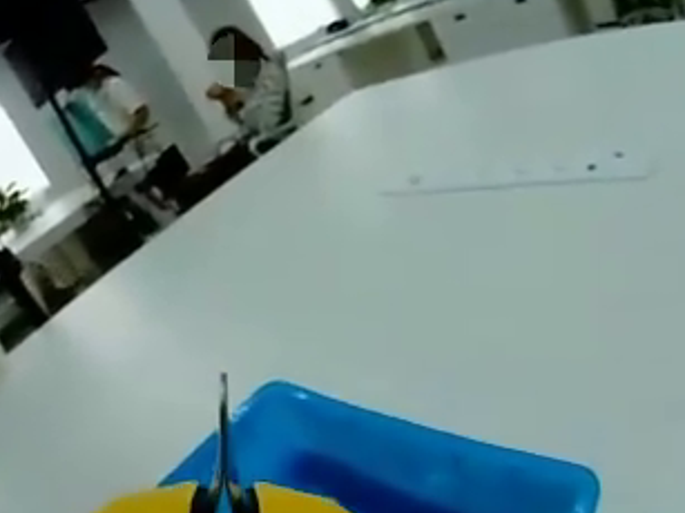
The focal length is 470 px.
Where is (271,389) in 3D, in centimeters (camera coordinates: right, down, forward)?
(-3.4, 6.6, 22.5)

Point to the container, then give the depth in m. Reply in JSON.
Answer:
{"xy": [462, 500], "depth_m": 0.170}

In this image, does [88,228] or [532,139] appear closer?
[532,139]

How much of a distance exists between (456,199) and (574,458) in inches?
11.59

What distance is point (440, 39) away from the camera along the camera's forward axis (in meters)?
2.460

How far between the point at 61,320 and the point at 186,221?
0.904 ft

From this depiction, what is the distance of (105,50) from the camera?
1531mm

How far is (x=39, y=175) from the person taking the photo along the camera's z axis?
11.613ft

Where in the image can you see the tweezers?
(224, 467)

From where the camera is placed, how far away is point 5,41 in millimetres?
3228

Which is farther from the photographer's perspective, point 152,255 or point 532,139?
point 152,255

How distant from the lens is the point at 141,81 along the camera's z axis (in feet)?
13.562

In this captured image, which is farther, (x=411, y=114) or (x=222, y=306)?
(x=411, y=114)

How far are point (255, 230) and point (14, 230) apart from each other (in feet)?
8.726

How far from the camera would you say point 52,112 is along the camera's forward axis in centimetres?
163.3

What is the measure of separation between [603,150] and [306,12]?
5632 millimetres

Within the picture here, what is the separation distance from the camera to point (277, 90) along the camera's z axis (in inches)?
80.41

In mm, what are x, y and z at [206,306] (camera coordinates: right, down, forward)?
(-135, 51, 456)

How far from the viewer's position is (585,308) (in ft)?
0.840
